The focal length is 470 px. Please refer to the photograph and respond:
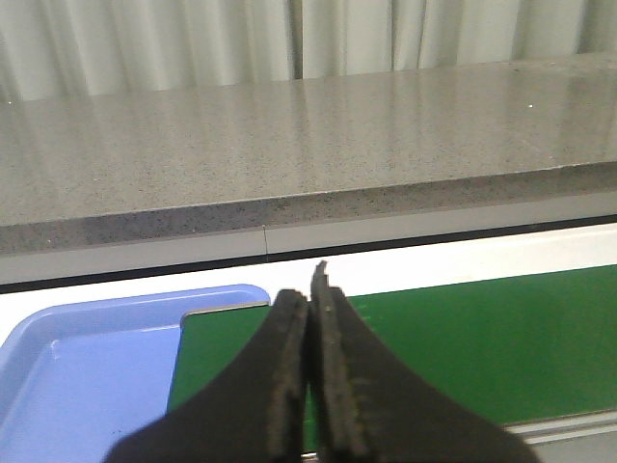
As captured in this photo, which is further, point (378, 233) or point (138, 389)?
point (378, 233)

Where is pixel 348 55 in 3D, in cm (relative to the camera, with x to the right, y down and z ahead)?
(9.3, -36.7, 112.5)

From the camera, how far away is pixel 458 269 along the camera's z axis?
57.6cm

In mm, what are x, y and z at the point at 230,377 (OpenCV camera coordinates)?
(-13, 27, 77)

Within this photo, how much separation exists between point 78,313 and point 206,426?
50.3cm

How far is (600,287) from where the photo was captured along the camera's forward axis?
41.6 centimetres

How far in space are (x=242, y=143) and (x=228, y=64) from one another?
0.41 metres

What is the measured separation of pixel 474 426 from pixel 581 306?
1.305 ft

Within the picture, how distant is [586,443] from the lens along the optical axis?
12.93 inches

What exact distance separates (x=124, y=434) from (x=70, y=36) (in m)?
0.93

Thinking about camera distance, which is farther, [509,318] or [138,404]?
[138,404]

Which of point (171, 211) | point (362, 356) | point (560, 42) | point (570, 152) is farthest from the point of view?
point (560, 42)

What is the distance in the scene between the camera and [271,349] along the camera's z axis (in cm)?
8.6

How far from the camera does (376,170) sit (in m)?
0.62

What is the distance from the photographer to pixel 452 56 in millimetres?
1188

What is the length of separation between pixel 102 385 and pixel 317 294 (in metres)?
0.42

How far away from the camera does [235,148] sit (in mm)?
736

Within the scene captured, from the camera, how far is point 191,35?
42.20 inches

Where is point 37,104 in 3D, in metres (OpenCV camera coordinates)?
(-0.614, -0.238, 1.075)

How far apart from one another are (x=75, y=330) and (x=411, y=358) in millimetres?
356

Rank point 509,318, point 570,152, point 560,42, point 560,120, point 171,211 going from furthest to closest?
point 560,42 > point 560,120 > point 570,152 > point 171,211 > point 509,318

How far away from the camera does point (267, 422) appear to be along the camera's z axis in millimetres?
64
